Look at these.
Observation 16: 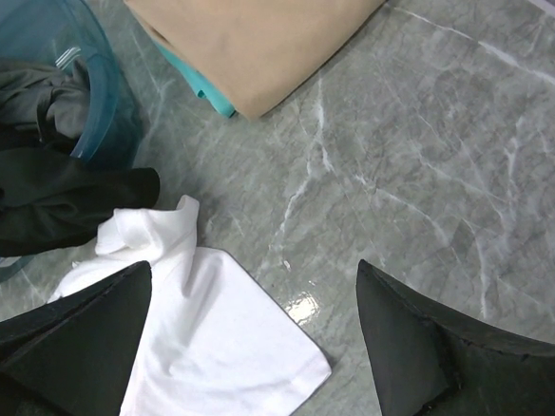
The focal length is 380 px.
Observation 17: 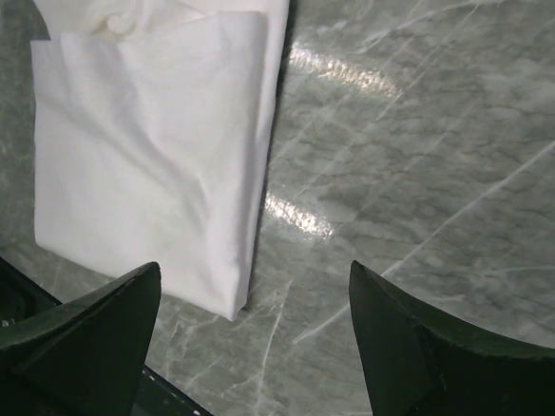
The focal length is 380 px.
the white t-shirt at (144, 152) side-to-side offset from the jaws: left: 8 cm
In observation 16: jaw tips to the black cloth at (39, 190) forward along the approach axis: 12 cm
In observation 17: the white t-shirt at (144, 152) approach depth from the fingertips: 13 cm
